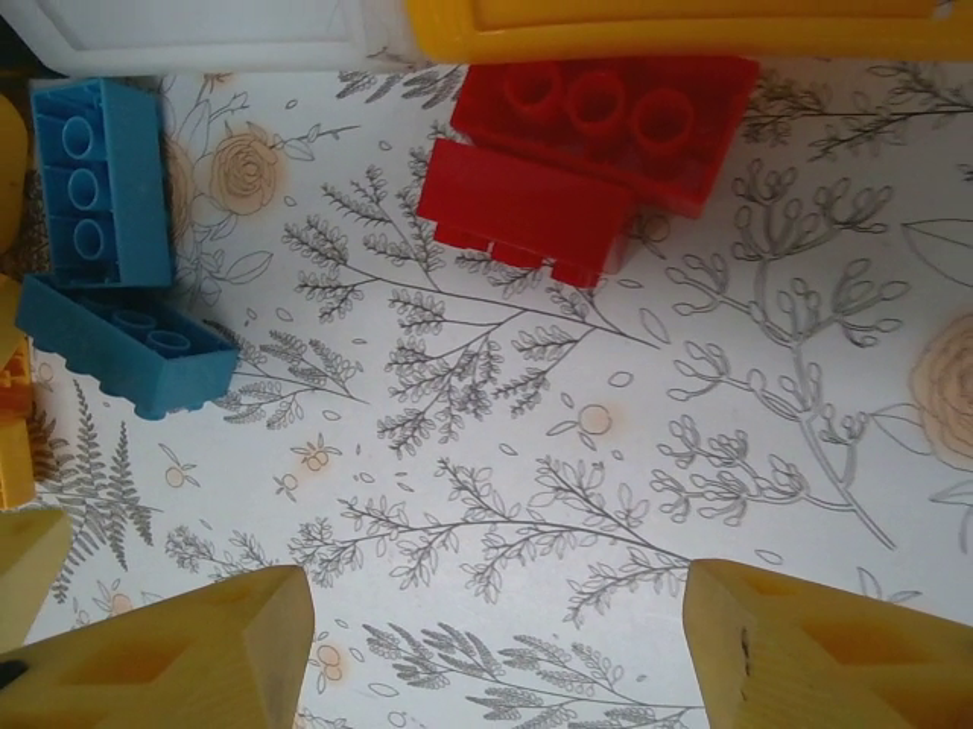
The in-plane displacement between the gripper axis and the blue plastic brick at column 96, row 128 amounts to 12.5 centimeters left and 6.1 centimeters up.
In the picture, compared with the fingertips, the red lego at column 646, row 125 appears higher.
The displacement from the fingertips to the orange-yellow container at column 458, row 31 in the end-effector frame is 0.8 centimeters left, 8.3 centimeters up and 7.8 centimeters forward.
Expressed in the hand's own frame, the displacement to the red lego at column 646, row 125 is 3.5 centimeters right, 6.4 centimeters up and 7.4 centimeters forward.
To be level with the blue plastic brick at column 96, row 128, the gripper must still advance 13.2 centimeters.
